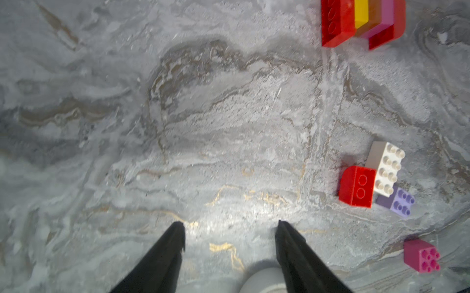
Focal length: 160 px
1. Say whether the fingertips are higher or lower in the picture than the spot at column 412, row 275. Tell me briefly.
The fingertips are higher in the picture.
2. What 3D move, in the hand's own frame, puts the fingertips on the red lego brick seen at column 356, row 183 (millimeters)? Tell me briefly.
Shift 160 mm right, 55 mm down and 100 mm forward.
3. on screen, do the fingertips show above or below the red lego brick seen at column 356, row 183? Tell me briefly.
The fingertips appear below the red lego brick seen at column 356, row 183 in the picture.
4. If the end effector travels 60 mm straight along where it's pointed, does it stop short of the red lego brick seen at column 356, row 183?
yes
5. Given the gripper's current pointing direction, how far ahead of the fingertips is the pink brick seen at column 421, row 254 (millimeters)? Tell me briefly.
76 mm from the fingertips.
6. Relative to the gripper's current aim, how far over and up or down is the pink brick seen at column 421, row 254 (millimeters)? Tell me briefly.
Adjust 270 mm right and 155 mm down.
